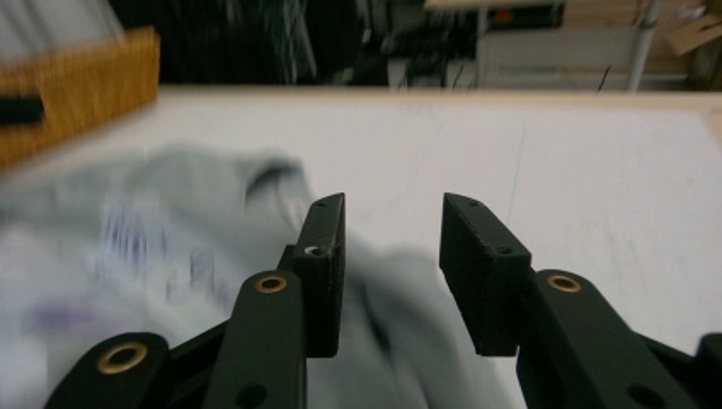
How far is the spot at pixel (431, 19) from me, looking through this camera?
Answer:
117.0 in.
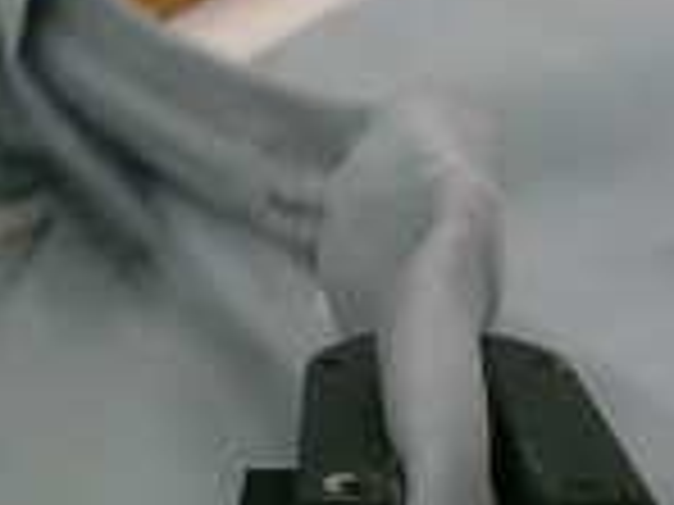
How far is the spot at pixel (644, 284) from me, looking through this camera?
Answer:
8.6 in.
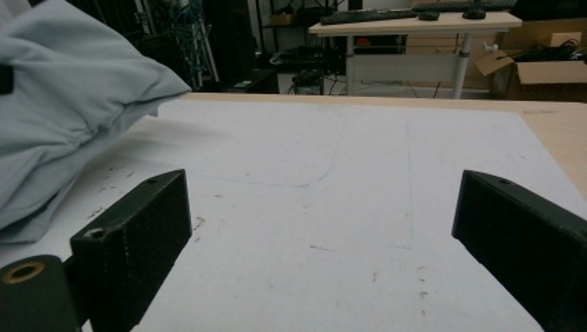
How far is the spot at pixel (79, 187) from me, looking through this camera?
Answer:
11.7 in.
